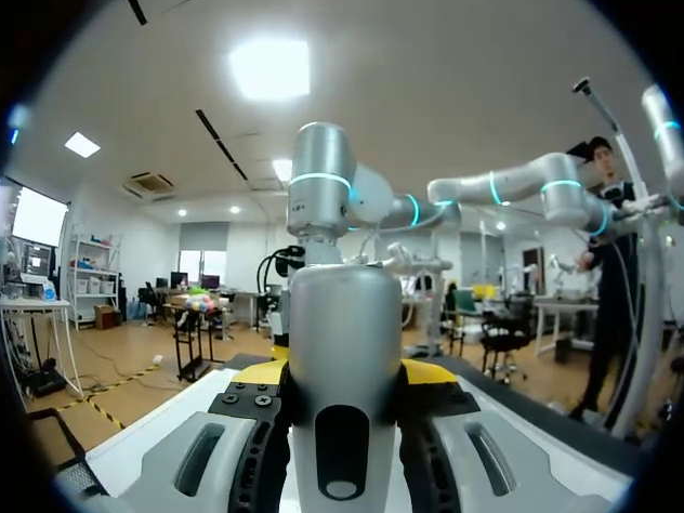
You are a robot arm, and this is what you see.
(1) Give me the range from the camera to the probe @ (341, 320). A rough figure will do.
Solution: 8 centimeters
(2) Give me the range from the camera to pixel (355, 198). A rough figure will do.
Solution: 38 centimeters
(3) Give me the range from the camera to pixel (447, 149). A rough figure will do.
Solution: 242 centimeters
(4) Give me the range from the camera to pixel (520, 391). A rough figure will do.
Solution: 138 centimeters
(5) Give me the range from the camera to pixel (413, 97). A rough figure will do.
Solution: 167 centimeters
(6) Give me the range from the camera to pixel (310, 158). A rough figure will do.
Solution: 32 centimeters
